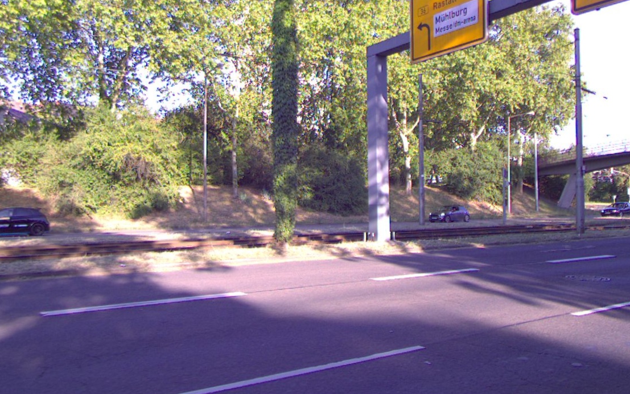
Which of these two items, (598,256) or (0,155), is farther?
(0,155)

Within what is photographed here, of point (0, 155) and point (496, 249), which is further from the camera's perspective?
point (0, 155)

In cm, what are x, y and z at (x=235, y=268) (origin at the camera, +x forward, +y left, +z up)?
(1163, 165, -143)

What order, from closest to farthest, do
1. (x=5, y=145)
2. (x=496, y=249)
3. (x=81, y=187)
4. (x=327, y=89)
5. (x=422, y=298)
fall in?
1. (x=422, y=298)
2. (x=496, y=249)
3. (x=81, y=187)
4. (x=5, y=145)
5. (x=327, y=89)

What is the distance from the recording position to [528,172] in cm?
6855

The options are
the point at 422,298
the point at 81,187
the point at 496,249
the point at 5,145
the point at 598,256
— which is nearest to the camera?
the point at 422,298

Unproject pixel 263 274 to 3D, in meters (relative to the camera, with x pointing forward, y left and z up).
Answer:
(10.99, 1.02, -1.45)

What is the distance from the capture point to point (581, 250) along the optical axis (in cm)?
1625

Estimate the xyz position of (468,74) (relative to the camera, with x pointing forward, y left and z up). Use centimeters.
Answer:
(5213, -1404, 1084)

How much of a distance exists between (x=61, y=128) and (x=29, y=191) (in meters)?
7.11

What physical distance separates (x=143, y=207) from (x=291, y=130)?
25.3m

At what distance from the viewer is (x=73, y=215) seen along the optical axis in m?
34.5

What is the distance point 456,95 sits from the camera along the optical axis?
60.8 m

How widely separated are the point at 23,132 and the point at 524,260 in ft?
118

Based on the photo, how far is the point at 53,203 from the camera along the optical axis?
3483cm

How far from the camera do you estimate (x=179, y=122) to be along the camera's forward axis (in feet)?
156

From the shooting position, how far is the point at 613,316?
7.40 m

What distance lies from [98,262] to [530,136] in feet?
250

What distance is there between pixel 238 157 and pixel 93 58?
12833 mm

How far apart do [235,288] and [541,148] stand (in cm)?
7392

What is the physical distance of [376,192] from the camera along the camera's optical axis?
16.9 metres

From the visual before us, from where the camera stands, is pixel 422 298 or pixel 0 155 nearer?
pixel 422 298

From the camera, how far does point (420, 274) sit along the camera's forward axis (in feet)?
36.3
